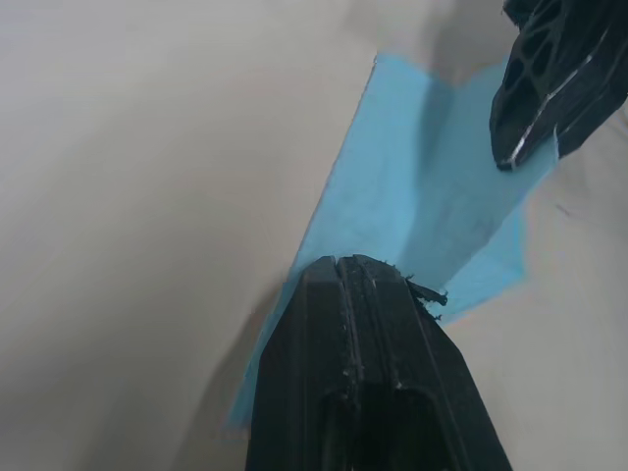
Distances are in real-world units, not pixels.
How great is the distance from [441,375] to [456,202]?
6.3 cm

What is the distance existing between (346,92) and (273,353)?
97 millimetres

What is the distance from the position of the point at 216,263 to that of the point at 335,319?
0.123 ft

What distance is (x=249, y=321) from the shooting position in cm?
8.7

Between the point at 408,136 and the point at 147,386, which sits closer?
the point at 147,386

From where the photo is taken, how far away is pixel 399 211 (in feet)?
0.367

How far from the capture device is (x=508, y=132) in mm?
98

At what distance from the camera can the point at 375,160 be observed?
0.119 meters

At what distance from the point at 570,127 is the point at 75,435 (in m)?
0.126

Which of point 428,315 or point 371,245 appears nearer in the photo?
point 428,315

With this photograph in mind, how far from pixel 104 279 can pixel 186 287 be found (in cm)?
1.7

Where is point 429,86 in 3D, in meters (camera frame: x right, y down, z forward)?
(0.042, -0.054, 0.141)

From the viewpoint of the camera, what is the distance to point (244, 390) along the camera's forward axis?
0.081m

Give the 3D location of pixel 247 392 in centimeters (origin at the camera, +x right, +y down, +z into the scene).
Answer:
(-1.4, 3.3, 8.1)

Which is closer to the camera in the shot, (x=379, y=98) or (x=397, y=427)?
(x=397, y=427)

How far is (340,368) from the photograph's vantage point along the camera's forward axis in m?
0.057

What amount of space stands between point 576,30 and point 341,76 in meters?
0.069

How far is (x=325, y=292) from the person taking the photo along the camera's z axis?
0.069 meters

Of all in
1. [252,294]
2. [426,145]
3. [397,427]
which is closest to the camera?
[397,427]

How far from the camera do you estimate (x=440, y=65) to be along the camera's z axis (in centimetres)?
15.5

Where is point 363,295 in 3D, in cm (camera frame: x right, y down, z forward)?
(0.9, 1.1, 7.0)

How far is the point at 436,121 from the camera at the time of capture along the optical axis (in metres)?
0.132

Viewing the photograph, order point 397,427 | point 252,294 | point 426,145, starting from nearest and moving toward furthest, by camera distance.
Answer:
1. point 397,427
2. point 252,294
3. point 426,145
